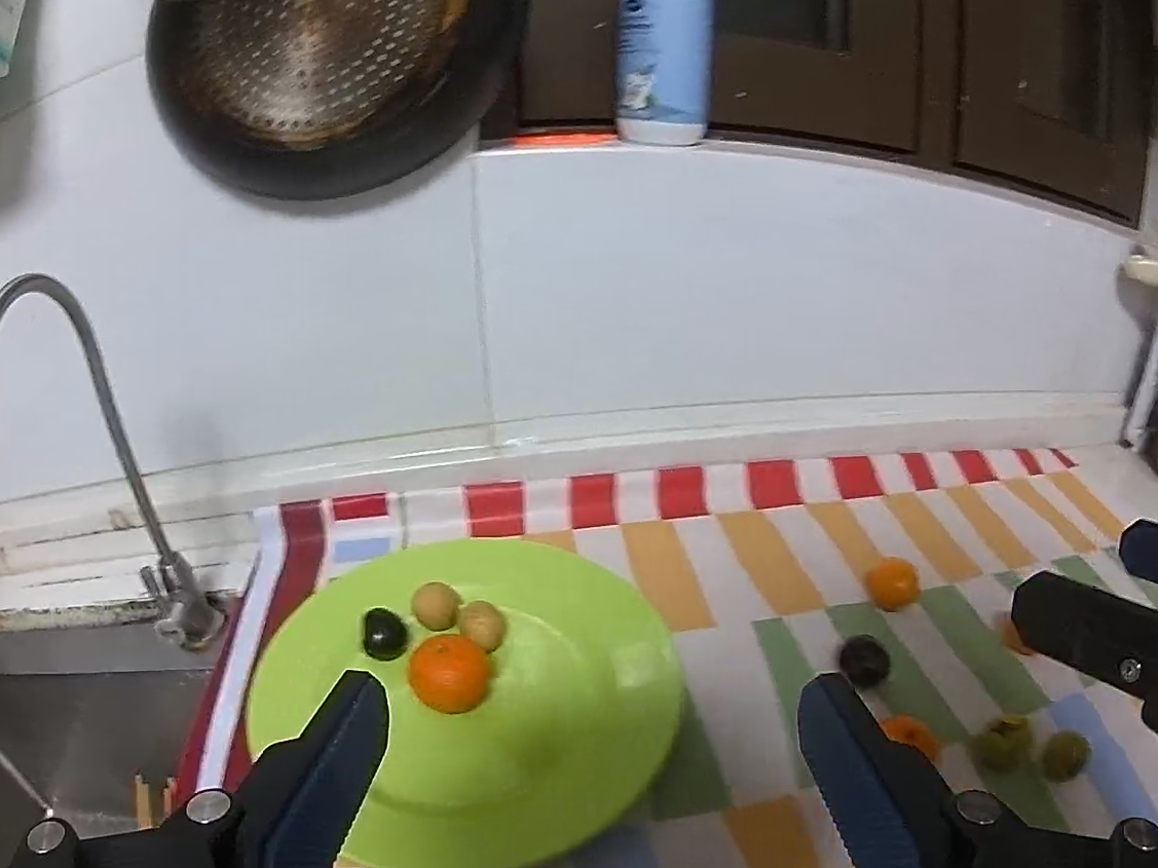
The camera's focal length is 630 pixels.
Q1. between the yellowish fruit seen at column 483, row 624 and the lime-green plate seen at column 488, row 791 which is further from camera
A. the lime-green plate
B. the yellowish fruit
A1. B

